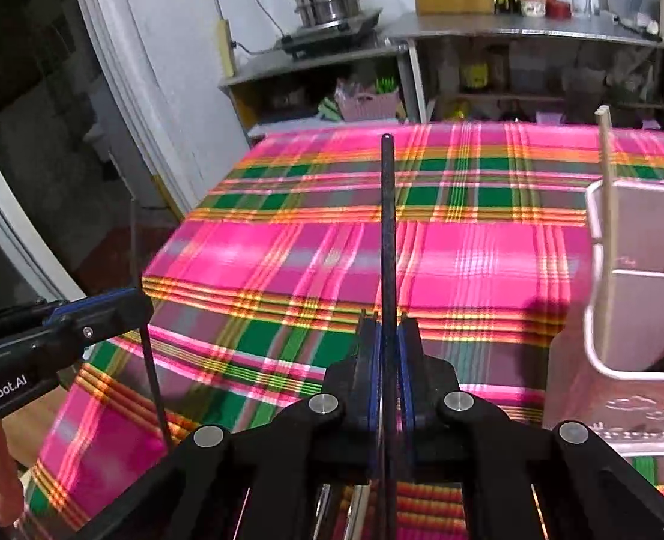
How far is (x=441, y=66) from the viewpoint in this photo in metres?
1.237

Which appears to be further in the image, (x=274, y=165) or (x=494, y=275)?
(x=274, y=165)

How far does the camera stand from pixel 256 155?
60.9 cm

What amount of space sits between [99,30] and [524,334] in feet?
4.692

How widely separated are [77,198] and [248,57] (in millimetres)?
2472

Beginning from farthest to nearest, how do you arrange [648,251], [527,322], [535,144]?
[535,144] → [527,322] → [648,251]

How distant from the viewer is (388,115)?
1181mm

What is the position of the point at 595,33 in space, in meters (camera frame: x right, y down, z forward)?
(0.760, -0.694, 0.714)

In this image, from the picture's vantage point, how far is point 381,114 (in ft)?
3.893

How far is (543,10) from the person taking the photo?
3.017 ft

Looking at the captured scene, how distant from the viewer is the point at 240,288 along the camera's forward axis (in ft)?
1.245

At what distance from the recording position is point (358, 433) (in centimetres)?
7.6

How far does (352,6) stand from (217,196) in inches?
40.29

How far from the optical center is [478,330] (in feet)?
0.877

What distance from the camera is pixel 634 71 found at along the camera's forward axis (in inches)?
35.49

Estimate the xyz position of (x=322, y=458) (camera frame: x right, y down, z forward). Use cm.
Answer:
(-0.3, 4.0, 7.2)

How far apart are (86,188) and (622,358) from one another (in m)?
3.735

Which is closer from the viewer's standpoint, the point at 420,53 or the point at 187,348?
the point at 187,348

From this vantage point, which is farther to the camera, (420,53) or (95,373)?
(420,53)

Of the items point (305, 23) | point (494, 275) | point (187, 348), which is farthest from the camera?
point (305, 23)

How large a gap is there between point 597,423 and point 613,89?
147.5 cm

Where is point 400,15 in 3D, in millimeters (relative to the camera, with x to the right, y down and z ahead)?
(256, -1063, 1264)

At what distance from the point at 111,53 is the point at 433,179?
1201 mm
